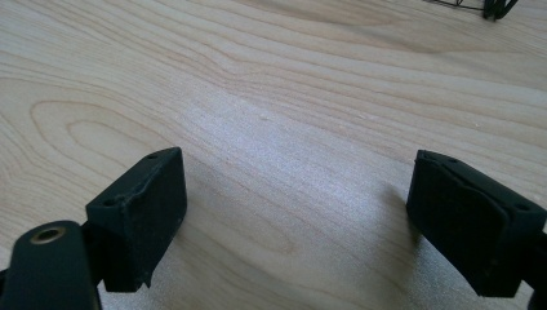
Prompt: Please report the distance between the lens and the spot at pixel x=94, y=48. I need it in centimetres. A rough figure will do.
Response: 14 cm

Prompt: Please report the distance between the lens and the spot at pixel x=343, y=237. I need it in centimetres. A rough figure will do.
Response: 10 cm

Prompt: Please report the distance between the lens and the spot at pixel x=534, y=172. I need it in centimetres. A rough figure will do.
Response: 11 cm

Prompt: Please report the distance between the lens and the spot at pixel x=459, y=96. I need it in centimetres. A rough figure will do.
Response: 12 cm

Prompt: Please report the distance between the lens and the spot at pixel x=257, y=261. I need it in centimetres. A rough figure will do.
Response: 9 cm

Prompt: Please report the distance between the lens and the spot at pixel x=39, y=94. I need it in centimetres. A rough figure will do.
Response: 12 cm

